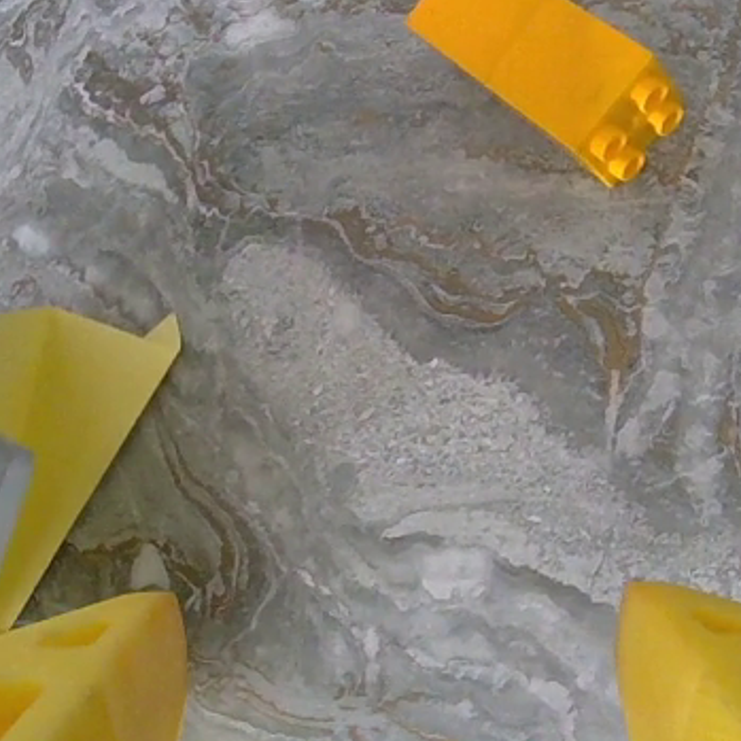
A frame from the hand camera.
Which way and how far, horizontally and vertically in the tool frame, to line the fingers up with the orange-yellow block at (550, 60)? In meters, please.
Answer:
It's 0.043 m right and 0.038 m up.
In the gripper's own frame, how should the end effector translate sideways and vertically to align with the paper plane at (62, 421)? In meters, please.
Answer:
Shift 0.136 m left and 0.112 m down.
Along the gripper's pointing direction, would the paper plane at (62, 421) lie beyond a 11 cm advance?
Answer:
yes
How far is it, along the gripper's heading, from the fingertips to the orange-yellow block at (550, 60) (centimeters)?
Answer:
Something like 16.5 cm.
